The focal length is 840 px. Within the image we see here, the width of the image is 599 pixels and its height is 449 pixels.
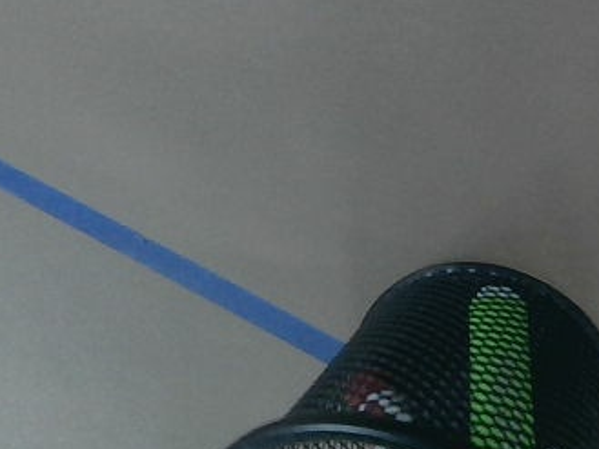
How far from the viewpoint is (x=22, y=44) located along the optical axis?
0.928ft

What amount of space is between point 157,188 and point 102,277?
0.138 feet

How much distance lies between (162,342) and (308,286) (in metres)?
0.062

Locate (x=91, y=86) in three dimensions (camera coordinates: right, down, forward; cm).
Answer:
(-6.6, -4.5, 27.7)

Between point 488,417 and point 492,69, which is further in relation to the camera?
point 492,69

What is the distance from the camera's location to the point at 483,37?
0.721 feet

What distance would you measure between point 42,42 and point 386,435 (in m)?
0.186

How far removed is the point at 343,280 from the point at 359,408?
9.2 cm

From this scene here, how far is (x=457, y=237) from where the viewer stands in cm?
24.0

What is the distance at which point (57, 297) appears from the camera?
0.310m

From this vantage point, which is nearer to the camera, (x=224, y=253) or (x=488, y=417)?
(x=488, y=417)

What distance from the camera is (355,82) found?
239 mm

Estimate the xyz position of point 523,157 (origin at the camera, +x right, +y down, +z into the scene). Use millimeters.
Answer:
(61, -18, 225)

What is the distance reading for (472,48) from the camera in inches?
8.74

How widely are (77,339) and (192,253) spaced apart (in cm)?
6.3

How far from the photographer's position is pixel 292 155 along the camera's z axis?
10.01 inches

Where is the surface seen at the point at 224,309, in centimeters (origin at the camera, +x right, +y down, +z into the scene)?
(-2.4, 2.8, 28.2)

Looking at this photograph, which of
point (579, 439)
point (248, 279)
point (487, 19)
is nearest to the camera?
point (579, 439)

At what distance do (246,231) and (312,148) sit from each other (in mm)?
37

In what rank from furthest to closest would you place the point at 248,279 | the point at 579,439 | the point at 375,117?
the point at 248,279 > the point at 375,117 > the point at 579,439

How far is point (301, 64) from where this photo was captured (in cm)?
24.4

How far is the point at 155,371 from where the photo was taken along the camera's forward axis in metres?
0.302

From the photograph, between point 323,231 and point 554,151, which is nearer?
point 554,151
